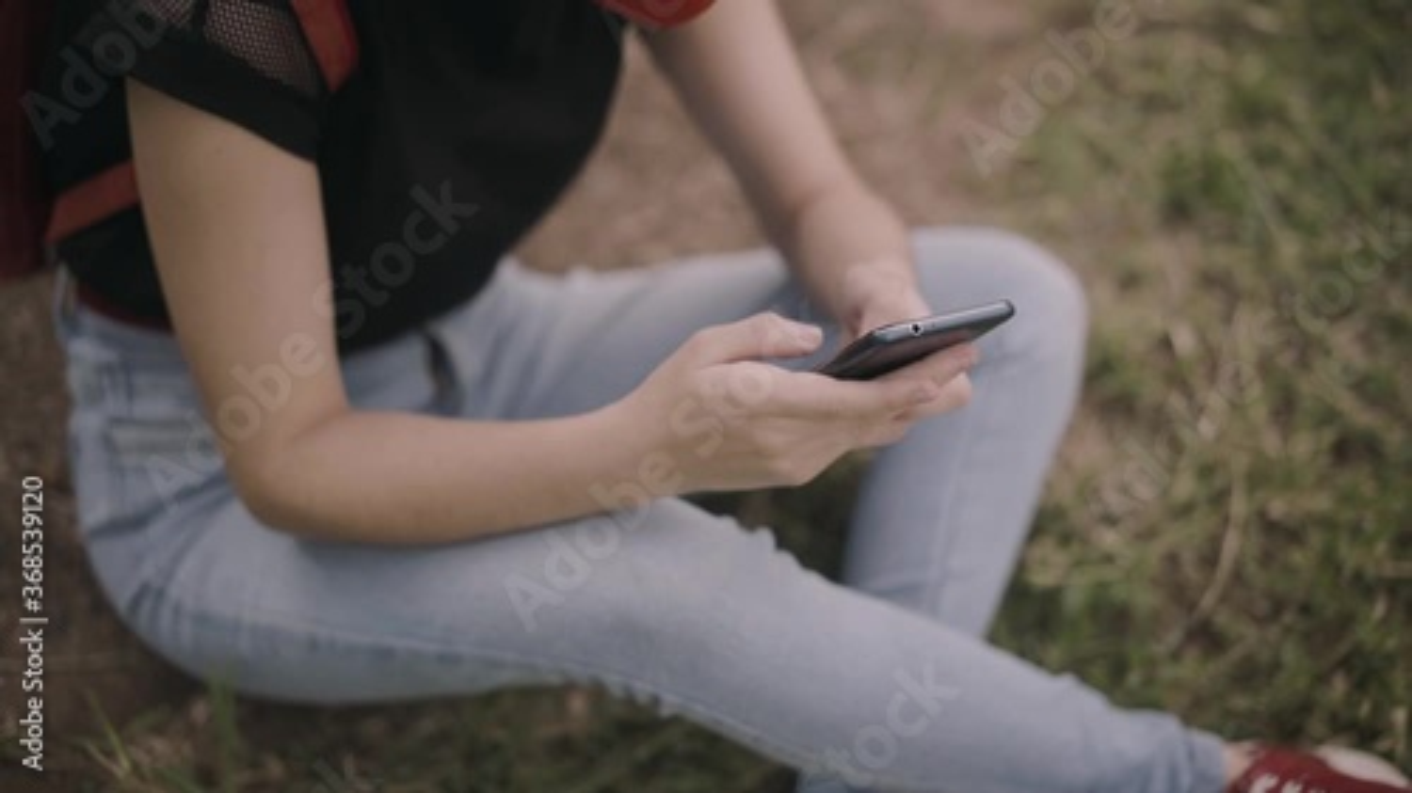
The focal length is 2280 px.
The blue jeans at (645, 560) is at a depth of one hundred twenty-five centimetres.
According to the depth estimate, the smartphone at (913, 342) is one hundred fourteen centimetres from the camera.
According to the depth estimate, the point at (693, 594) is one hundred twenty-five centimetres from the camera.
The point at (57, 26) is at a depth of one hundred thirteen centimetres.
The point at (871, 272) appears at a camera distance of one hundred thirty-two centimetres.
